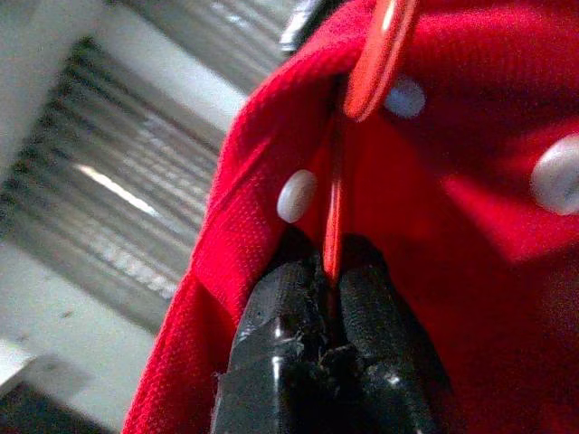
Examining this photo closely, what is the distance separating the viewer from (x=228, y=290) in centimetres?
7.6

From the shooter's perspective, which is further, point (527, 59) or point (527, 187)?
point (527, 187)

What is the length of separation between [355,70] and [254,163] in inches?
0.98

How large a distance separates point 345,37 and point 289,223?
0.037 metres

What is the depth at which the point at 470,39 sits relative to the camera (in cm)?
6.0

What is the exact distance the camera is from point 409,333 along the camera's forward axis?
6.1 cm

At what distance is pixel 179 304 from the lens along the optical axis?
0.083m

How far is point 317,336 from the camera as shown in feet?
0.199

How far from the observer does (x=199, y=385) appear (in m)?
0.083

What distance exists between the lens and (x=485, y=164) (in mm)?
89

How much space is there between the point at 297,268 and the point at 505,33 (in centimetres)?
5.5

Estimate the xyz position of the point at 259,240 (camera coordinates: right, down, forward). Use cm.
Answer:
(-0.5, 0.6, 7.4)

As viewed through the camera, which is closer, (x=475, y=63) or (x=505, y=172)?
(x=475, y=63)

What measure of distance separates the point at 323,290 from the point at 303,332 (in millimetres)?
10

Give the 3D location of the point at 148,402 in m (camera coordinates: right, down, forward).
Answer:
(-0.030, 0.042, 0.080)

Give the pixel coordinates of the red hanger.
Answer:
(339, 194)

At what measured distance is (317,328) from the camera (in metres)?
0.062
